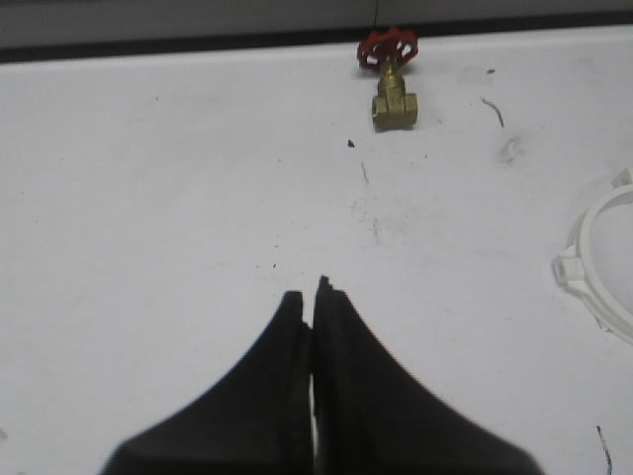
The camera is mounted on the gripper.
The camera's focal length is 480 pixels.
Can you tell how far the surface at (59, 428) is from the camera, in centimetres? 29.4
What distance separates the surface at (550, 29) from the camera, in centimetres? 46.6
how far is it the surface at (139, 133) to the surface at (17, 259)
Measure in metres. 0.133
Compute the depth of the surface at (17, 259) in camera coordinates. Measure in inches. 13.8
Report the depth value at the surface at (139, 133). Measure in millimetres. 408
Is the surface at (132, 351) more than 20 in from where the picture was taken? no
